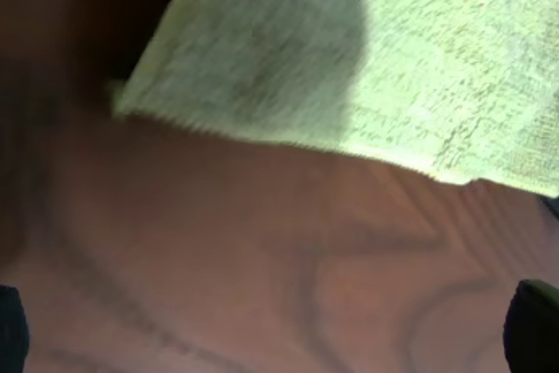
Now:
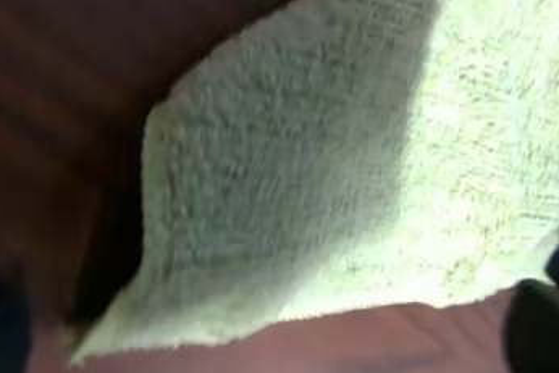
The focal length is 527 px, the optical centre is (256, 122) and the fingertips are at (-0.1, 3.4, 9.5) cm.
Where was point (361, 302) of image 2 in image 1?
[363, 152]
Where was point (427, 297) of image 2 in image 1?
[424, 167]
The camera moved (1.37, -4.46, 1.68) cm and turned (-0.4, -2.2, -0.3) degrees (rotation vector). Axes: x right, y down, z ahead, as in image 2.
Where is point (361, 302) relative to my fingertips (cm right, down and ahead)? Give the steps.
Match in image 1: (363, 152)
Lens distortion: small
Corrected for the turn = (363, 152) rotated by (0.4, 2.2, 0.3) degrees = (384, 149)
Parallax in y = 149 − 302 = -153 px
Pixels from centre = 149 − 122 = 27 px
Depth = (focal length × move down − pixels from centre × move ahead) / parallax = (527 × (-4.46) − 27 × 1.68) / (-153) = (-2350.42 − 45.36) / (-153) = -2395.78 / (-153) = 15.7 cm
Right of the camera = (x − centre x) × depth / focal length = (361 − 256) × 15.7 / 527 = 3.1 cm
Down from the camera = (y − centre y) × depth / focal length = (302 − 122) × 15.7 / 527 = 5.4 cm
From the fingertips = (right, down, depth) − fingertips = (3.1, 5.4, 15.7) − (-0.1, 3.4, 9.5) = (3.2, 2.0, 6.2) cm
Between the fingers? no
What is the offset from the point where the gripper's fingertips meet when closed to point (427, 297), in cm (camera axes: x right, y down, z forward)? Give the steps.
Match in image 1: (424, 167)
Lens distortion: small
Corrected for the turn = (424, 167) rotated by (0.4, 2.2, 0.3) degrees = (446, 165)
Parallax in y = 165 − 297 = -132 px
Pixels from centre = 165 − 122 = 43 px
Depth = (focal length × move down − pixels from centre × move ahead) / parallax = (527 × (-4.46) − 43 × 1.68) / (-132) = (-2350.42 − 72.24) / (-132) = -2422.66 / (-132) = 18.4 cm
Right of the camera = (x − centre x) × depth / focal length = (427 − 256) × 18.4 / 527 = 6.0 cm
Down from the camera = (y − centre y) × depth / focal length = (297 − 122) × 18.4 / 527 = 6.1 cm
From the fingertips = (right, down, depth) − fingertips = (6.0, 6.1, 18.4) − (-0.1, 3.4, 9.5) = (6.1, 2.7, 8.9) cm
Between the fingers? no
